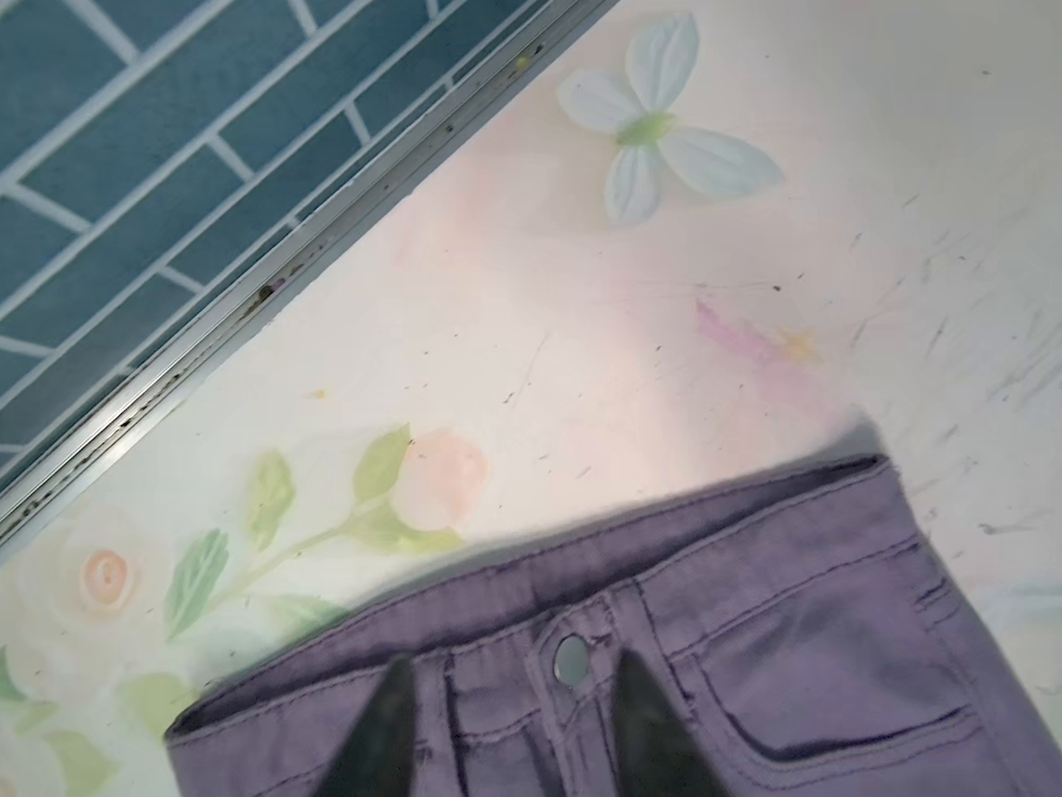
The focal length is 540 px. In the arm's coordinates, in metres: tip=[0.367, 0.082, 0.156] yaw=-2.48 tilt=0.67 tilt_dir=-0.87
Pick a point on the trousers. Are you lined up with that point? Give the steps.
Trousers: pixel (777, 591)
Spot straight below the gripper: (520, 545)
Gap right in the image ≈ 0.110 m
Gap up in the image ≈ -0.017 m
Image right, in the arm's axes = (cos(yaw), sin(yaw)) = (cos(-2.48), sin(-2.48)) = (-0.789, -0.614)
Image up, in the arm's axes = (-sin(yaw), cos(yaw)) = (0.614, -0.789)
Move = gap right × image right + gap up × image up = 0.110 × (-0.789, -0.614) + (-0.017) × (0.614, -0.789) = (-0.097, -0.054) m
New position = tip + move = (0.367, 0.082) + (-0.097, -0.054) = (0.270, 0.028) m
Distance to move = √((-0.097)² + (-0.054)²) = 0.111 m
Lined up (within 0.02 m)? 0.111 ≥ 0.02, so no
